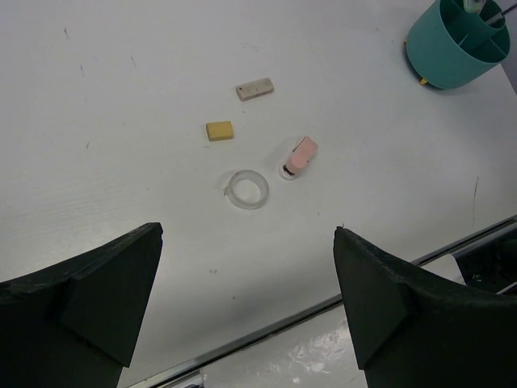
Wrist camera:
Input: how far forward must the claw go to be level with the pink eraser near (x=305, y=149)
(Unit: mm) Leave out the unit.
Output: 236
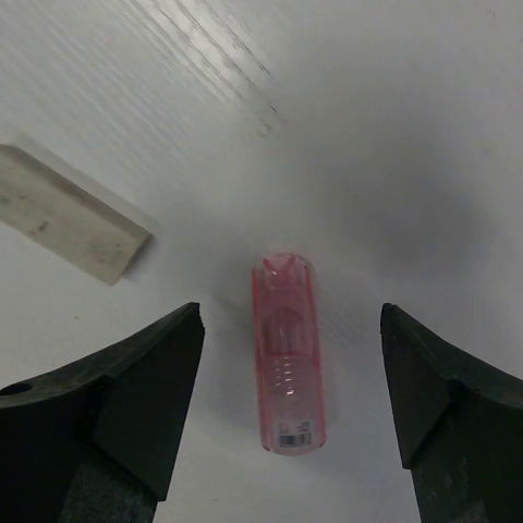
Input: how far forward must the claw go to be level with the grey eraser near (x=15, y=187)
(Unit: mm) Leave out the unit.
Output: 21
